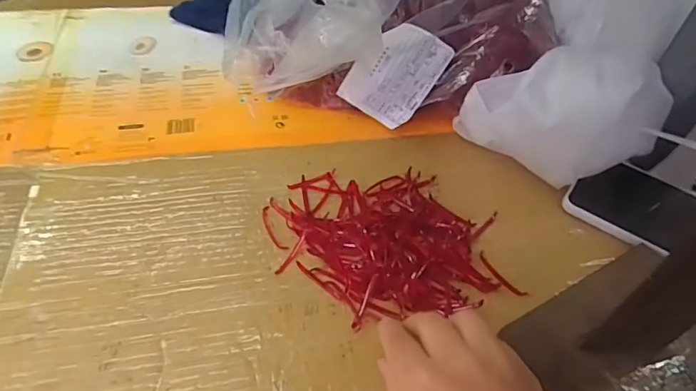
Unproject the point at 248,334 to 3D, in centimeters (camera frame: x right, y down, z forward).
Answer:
(-6.7, 9.3, 30.8)

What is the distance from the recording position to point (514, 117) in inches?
14.40

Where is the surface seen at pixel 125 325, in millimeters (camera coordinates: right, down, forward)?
(-148, 87, 306)

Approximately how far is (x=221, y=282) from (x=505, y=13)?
1.147 ft

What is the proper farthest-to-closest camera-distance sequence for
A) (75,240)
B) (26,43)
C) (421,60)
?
1. (26,43)
2. (421,60)
3. (75,240)

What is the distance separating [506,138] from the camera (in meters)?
0.38

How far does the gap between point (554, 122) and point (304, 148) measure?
0.21m

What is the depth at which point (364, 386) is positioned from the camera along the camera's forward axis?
29.1cm

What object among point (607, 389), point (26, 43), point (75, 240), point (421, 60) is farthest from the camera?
point (26, 43)

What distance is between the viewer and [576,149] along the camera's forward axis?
35.4 cm

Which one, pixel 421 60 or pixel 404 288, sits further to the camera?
pixel 421 60

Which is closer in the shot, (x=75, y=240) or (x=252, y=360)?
(x=252, y=360)

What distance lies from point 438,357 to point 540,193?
0.22 m

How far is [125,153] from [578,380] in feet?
1.29

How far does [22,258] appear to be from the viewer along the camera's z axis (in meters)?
0.33

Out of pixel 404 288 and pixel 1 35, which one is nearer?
pixel 404 288

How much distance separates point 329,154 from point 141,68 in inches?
9.19

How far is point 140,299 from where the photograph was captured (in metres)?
0.32

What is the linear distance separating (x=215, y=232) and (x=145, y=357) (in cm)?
10.1

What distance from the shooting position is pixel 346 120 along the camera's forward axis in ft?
1.49

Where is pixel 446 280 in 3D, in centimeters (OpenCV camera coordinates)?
(7.2, 6.2, 33.7)

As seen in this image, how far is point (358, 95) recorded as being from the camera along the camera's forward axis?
44.1 cm

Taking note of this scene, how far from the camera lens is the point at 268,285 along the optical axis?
0.33 meters
